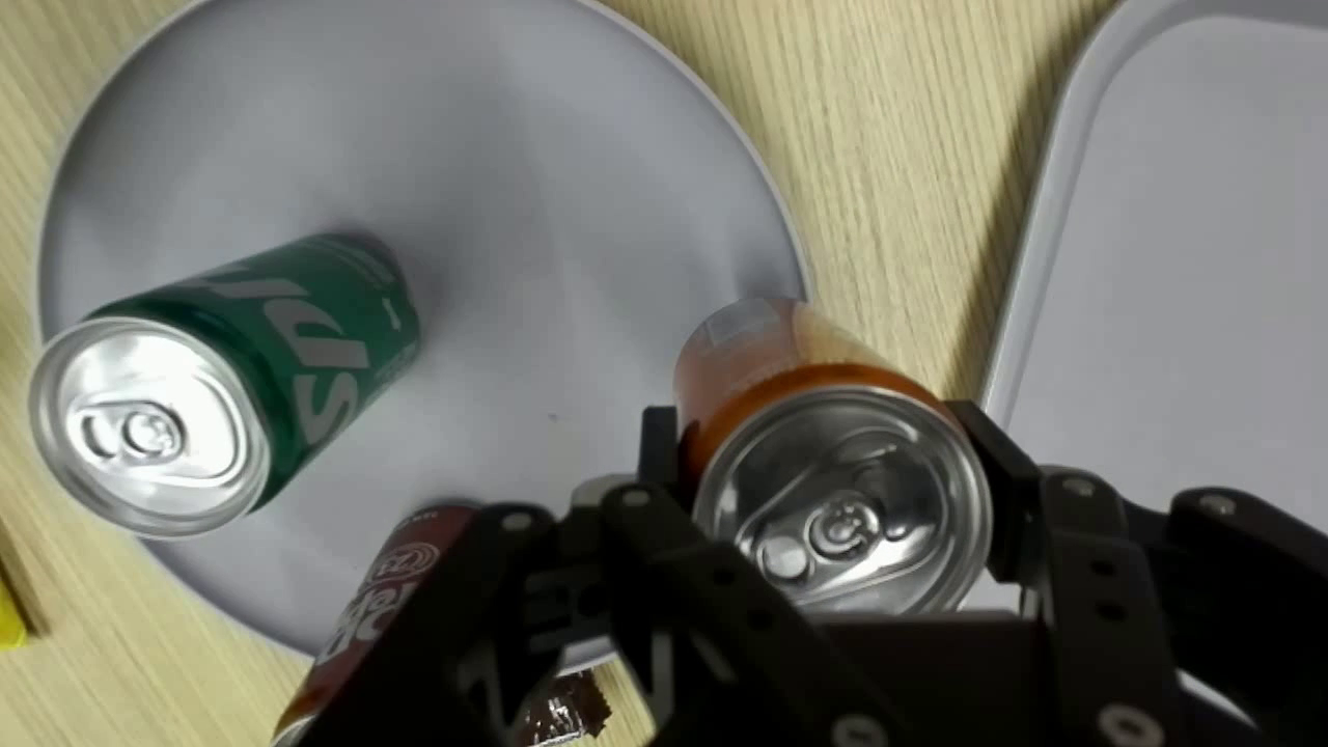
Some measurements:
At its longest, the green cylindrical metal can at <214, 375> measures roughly 4 inches.
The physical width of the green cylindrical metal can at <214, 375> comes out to 2 inches.
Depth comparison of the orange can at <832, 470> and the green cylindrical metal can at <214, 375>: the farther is the green cylindrical metal can.
